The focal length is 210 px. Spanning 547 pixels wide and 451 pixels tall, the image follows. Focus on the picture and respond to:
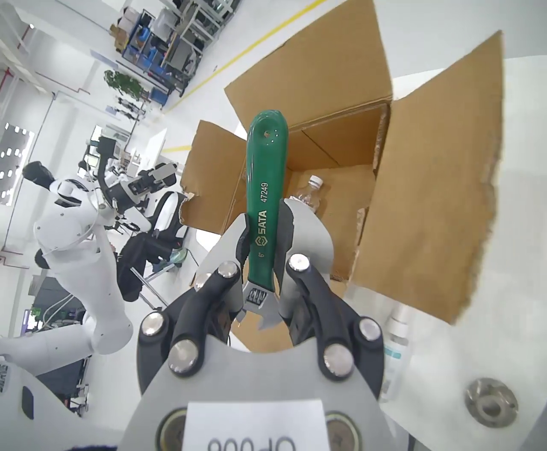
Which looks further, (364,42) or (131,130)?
(131,130)

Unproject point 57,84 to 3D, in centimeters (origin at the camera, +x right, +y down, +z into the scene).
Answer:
(-524.6, -325.6, 464.7)

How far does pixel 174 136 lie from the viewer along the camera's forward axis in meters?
3.905

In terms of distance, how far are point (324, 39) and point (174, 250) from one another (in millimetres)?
2445

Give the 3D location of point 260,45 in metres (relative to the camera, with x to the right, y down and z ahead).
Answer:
(-0.086, -2.049, 2.394)

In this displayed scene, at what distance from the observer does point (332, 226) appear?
438mm

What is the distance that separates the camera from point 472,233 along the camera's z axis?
5.35 inches

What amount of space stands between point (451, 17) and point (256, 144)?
1593 mm

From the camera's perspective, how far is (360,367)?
58 mm

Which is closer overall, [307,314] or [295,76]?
[307,314]

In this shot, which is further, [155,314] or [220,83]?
[220,83]

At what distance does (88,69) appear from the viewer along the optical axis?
4.650m

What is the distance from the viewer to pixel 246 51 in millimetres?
2635

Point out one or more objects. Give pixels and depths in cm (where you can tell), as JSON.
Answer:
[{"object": "round metal fitting", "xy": [490, 402]}, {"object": "open cardboard box", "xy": [325, 140], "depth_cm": 37.7}, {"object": "clear plastic bottle", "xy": [308, 193]}, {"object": "green-handled adjustable wrench", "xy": [265, 200], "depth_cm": 11.8}, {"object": "small white bottle", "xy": [395, 345], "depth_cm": 27.4}]

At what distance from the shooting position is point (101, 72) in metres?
4.713

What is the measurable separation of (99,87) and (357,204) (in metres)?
7.107

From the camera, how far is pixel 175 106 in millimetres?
4436

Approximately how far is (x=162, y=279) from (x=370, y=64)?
9.425 ft
